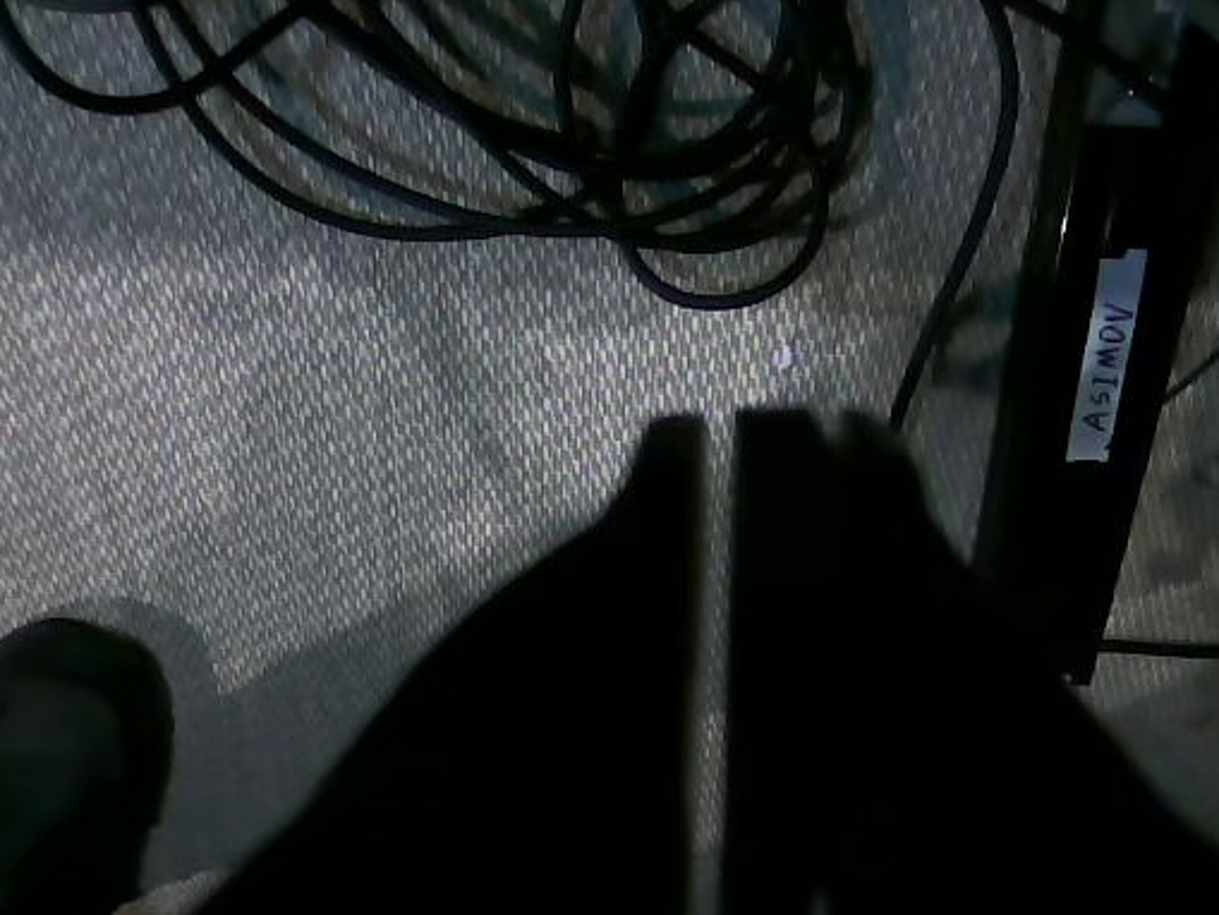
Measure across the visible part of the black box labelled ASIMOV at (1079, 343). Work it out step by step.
True size ≈ 8.0 cm
Edges: (1010, 328), (1174, 364)
Size in the image = √((1174 - 1010)² + (364 - 328)²) = 168 px
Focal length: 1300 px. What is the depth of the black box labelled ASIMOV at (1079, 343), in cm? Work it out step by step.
Depth = focal length · true size / size in the image = 1300 · 8.0 / 168 = 61.9 cm
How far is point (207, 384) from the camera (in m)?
0.70
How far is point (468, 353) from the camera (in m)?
0.69
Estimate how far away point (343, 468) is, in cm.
73.1
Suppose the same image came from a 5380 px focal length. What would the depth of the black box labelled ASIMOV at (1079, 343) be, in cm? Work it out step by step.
Depth = focal length · true size / size in the image = 5380 · 8.0 / 168 = 256.2 cm
